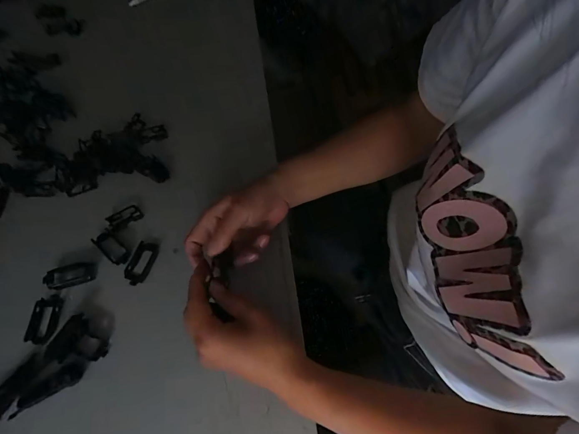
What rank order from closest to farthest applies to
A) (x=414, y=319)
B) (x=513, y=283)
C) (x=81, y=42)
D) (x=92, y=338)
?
(x=513, y=283) < (x=92, y=338) < (x=414, y=319) < (x=81, y=42)

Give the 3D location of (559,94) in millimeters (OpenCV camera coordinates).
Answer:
(153, -70, 187)

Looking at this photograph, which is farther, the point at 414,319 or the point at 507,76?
the point at 414,319

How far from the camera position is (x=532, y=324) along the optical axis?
0.191m

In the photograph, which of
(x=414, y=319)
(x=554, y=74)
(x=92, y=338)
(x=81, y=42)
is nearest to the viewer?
(x=554, y=74)

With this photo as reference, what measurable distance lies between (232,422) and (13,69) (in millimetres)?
633

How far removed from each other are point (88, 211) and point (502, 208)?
446mm

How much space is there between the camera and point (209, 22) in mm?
313

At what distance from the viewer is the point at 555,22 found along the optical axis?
191 millimetres

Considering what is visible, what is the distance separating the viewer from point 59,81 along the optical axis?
1.782 feet

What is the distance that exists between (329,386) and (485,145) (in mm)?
218

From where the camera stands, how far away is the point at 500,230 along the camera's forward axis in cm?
23.1

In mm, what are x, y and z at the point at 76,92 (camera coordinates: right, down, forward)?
(-356, -208, 553)

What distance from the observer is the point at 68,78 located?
57.6 cm

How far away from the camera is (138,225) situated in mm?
408

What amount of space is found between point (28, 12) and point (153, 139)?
1.309 feet

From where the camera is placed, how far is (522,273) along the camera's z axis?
20.5 cm

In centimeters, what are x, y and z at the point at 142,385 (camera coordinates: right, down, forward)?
(-14.3, 16.3, 31.9)

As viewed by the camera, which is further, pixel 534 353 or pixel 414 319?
pixel 414 319

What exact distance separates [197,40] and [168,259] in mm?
245

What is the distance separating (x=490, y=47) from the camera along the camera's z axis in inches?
9.23

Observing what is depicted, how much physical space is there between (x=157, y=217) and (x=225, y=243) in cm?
13.5

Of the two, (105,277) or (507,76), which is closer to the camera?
(507,76)
